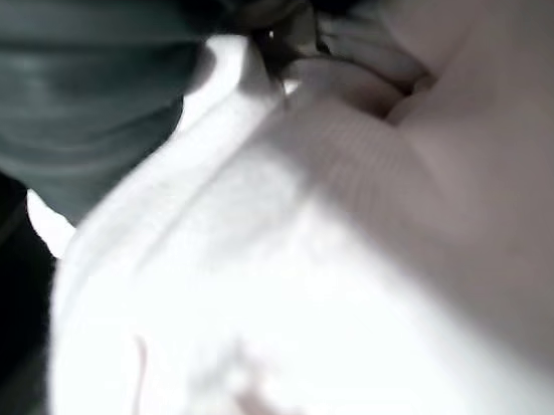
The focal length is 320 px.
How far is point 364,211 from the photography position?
6.4 cm

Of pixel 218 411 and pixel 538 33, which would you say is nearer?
pixel 218 411

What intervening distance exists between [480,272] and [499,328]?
1.1 cm

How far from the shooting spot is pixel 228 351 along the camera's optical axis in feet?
0.207

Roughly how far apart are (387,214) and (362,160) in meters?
0.014

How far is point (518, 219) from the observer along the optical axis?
71 mm

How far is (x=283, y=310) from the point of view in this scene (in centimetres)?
6.2

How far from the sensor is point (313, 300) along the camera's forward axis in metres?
0.062

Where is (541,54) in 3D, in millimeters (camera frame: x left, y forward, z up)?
(-65, 80, 38)

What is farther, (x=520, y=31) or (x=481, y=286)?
(x=520, y=31)

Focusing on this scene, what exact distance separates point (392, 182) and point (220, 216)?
3.8 centimetres

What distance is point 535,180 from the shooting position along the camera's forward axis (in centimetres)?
7.3

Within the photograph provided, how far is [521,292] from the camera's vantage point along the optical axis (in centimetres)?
6.4

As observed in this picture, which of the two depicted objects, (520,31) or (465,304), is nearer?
(465,304)

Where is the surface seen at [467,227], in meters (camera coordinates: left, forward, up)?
(-0.040, 0.069, -0.004)

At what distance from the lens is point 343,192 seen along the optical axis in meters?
0.066

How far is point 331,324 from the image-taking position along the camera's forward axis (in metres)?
0.061

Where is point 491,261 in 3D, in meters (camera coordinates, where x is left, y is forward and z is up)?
(-0.044, 0.066, -0.011)

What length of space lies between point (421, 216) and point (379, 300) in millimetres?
21

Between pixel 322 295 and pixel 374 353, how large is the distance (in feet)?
0.044

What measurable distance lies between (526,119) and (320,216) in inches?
2.21
